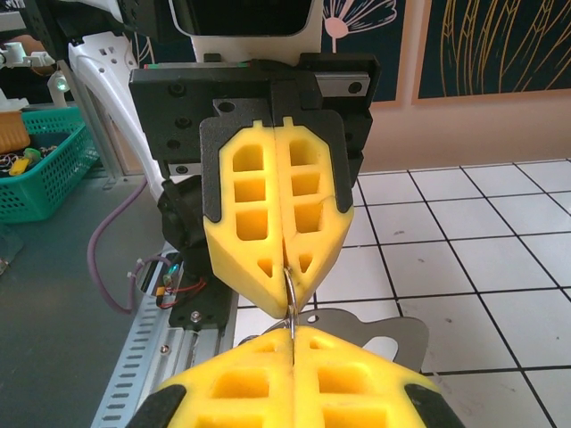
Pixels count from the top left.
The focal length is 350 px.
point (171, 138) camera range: 15.1 cm
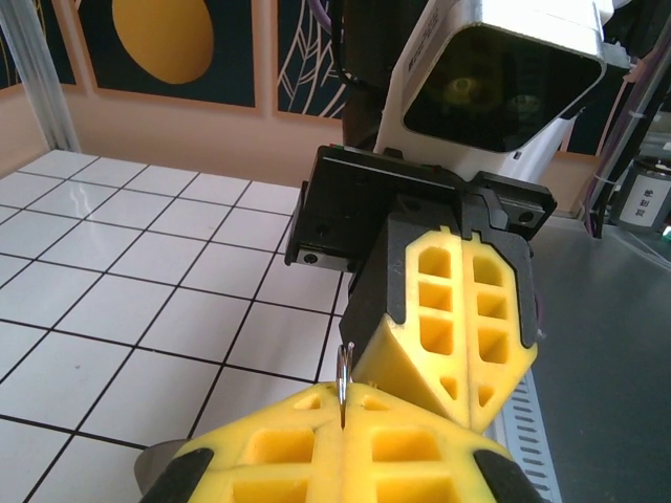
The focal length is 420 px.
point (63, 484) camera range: 33.4 cm
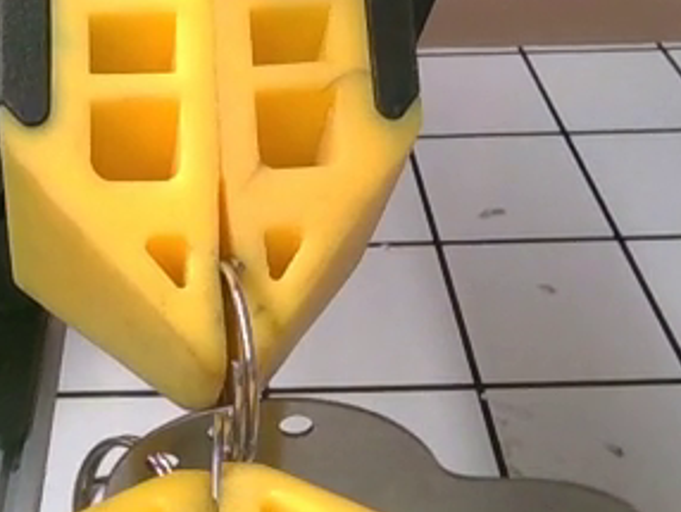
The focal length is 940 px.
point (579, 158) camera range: 59.9 cm
